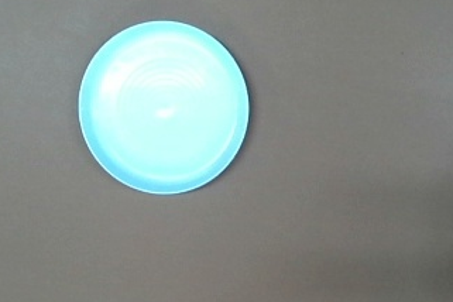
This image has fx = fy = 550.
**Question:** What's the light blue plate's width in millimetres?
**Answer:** 183 millimeters

